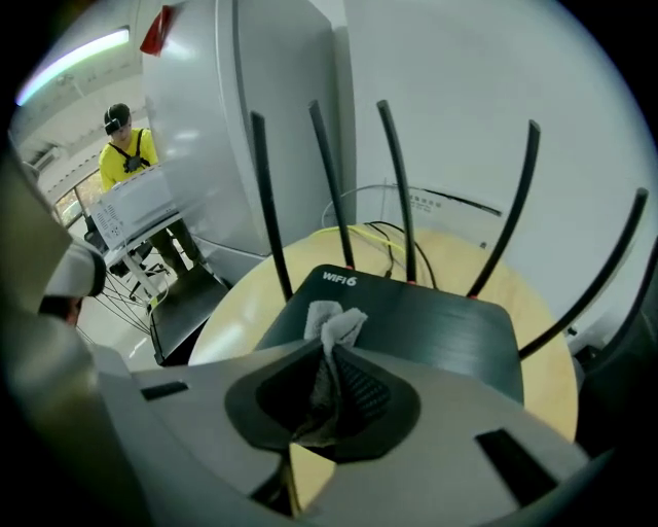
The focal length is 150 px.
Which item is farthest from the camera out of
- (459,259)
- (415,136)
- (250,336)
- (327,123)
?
(327,123)

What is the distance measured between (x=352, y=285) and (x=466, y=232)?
34.4 cm

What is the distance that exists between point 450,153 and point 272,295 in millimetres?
473

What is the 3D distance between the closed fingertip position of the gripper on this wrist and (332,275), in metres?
0.088

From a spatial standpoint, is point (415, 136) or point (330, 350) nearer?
point (330, 350)

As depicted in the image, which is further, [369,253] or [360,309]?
[369,253]

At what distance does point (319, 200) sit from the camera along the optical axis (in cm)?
55.4

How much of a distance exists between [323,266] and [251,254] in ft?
0.880

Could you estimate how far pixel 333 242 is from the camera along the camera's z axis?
1.066ft

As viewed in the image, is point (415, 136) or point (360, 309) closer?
point (360, 309)

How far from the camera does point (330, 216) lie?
0.676 metres

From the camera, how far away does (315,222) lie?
56.3 cm

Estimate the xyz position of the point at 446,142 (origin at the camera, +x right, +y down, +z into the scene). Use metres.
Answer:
(0.269, -0.269, 0.250)

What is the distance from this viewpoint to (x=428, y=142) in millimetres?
275

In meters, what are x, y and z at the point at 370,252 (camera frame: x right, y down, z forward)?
(0.080, -0.015, 0.289)

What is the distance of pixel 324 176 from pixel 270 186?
50.1cm

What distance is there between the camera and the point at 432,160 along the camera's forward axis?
0.292 m

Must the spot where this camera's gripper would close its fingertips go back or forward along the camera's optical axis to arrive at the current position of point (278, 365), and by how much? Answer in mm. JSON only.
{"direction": "back", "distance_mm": 43}

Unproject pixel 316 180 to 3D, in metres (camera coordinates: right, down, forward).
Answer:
(-0.043, -0.279, 0.504)

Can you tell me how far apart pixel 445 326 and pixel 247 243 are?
0.413m

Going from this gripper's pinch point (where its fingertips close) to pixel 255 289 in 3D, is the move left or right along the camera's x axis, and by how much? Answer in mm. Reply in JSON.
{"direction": "left", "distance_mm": 112}

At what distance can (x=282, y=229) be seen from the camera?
39.1cm

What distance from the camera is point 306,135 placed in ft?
1.280

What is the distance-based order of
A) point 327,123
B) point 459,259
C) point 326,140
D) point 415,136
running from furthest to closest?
point 327,123
point 415,136
point 459,259
point 326,140

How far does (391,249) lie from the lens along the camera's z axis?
281 mm

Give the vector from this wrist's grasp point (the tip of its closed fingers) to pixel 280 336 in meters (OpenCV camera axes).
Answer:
(-0.037, 0.016, 0.024)

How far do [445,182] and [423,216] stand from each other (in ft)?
0.341
